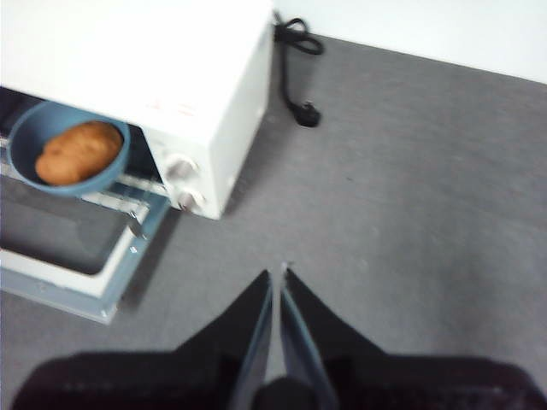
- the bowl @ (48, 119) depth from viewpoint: 428 mm
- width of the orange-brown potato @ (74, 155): 56 mm
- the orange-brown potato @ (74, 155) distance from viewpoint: 396 mm
